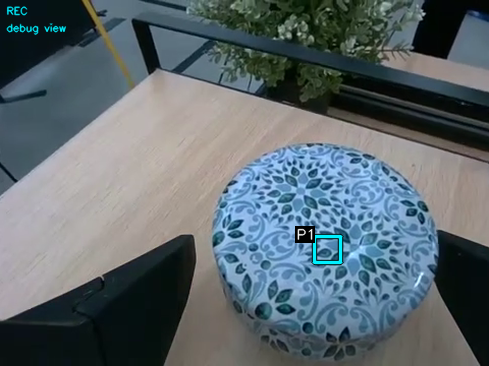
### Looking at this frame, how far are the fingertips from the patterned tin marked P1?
29mm

